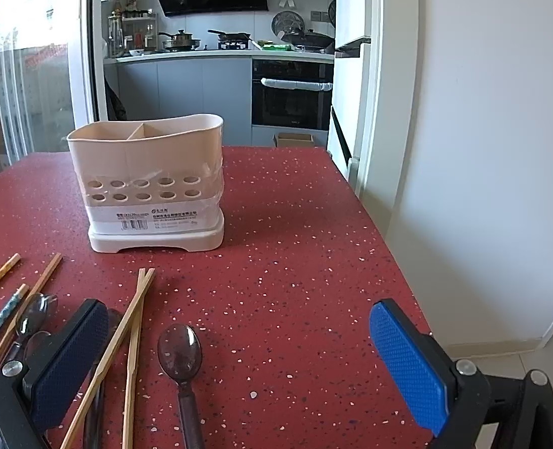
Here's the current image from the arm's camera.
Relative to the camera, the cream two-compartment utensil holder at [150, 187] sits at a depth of 277 millimeters.
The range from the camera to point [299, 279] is 297 millimeters.
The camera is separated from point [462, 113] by 467 millimeters.
